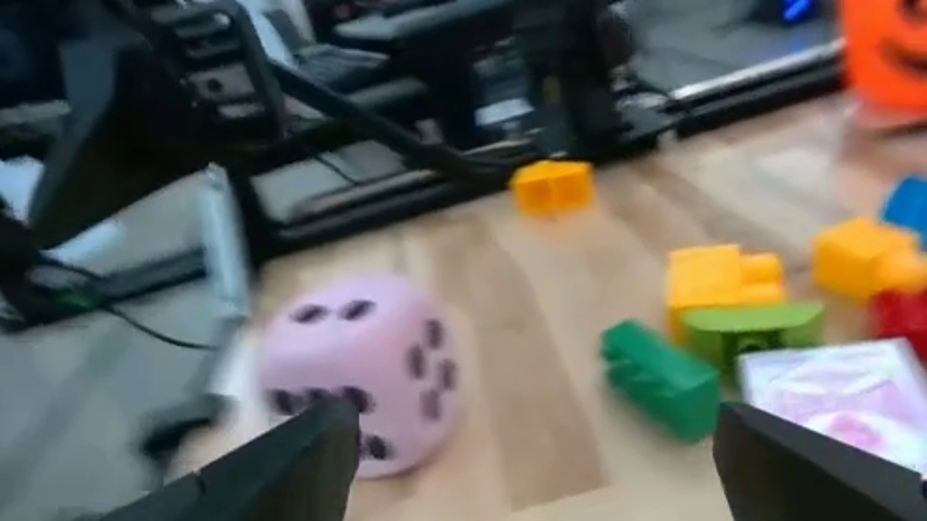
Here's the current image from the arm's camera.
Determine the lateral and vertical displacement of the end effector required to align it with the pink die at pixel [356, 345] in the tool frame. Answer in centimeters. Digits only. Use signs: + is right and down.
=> -7, 5
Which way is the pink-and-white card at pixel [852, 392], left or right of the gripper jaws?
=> right
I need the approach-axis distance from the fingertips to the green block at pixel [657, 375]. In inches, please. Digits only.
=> 6
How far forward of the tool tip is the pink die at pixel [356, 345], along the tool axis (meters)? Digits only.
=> 0.16
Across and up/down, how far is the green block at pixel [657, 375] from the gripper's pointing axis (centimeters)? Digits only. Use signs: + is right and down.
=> 7, 6
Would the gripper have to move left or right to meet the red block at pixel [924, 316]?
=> right
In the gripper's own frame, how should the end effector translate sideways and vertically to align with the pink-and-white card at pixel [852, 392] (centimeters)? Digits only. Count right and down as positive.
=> 14, 6
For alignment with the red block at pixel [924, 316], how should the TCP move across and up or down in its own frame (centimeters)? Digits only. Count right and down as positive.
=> 19, 4
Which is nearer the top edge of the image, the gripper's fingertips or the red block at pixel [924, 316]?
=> the red block at pixel [924, 316]
